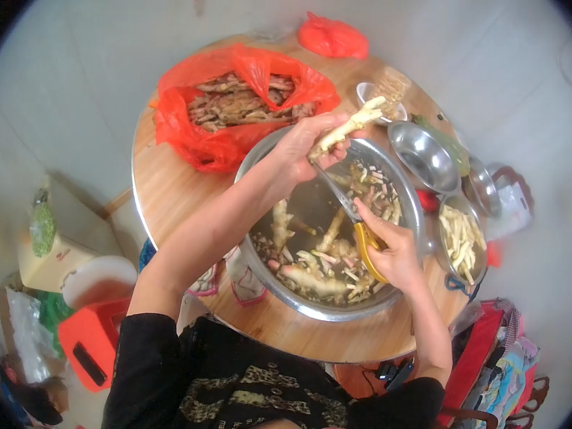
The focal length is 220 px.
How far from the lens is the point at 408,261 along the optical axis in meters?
0.269

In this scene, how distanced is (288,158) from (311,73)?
27.0 cm

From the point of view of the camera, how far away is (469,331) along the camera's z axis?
101.7 centimetres

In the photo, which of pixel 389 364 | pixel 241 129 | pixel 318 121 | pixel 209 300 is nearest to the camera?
pixel 318 121

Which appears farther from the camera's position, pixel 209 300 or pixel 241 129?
pixel 241 129

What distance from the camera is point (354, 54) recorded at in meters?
0.779

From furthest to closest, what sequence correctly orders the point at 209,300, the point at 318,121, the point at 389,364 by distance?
the point at 389,364 → the point at 209,300 → the point at 318,121

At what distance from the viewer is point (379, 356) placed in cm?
38.2

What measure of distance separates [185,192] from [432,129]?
0.792 metres

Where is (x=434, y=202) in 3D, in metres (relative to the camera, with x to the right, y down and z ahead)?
(0.444, -0.038, 0.553)

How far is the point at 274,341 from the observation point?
1.184 ft

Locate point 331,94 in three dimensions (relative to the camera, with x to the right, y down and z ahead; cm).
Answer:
(10.2, -27.0, 43.7)

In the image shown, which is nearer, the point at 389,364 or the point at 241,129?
the point at 241,129

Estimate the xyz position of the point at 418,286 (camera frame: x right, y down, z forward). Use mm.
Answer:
(198, 107, 272)

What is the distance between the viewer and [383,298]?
33.6 cm

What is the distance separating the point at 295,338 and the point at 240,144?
1.263 ft

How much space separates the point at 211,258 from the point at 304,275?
0.502ft

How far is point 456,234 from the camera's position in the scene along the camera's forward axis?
446 millimetres

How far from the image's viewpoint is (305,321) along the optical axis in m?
0.384

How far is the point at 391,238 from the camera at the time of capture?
26.9cm

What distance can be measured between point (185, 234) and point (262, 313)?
22.2cm

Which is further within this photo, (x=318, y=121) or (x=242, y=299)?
(x=242, y=299)

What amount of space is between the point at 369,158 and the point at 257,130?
249mm
